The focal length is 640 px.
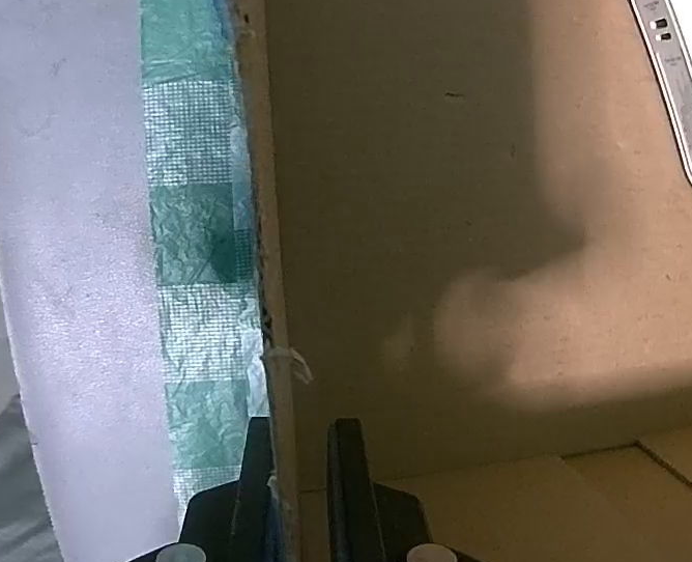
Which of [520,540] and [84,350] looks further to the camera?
[84,350]

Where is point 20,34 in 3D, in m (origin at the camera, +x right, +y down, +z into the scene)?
(-0.098, -0.075, 0.165)

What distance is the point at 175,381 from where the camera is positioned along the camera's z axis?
19.0cm

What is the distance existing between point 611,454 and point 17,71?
23.5 cm

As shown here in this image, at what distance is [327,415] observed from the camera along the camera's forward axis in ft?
0.640

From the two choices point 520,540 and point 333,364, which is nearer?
point 520,540

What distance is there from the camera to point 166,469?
195 millimetres

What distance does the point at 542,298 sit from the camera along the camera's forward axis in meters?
0.199

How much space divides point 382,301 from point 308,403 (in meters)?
0.039

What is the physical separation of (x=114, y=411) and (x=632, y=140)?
19.1cm

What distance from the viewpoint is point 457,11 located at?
0.179 meters

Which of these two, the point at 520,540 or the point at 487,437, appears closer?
the point at 520,540

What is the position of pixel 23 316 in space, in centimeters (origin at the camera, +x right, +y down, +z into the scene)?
(-10.1, 1.2, 18.1)

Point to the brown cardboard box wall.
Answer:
(271, 91)

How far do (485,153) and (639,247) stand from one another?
2.57 inches

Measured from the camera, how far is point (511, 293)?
197 mm

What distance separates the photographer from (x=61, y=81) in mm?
170

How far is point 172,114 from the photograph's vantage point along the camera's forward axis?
0.576ft
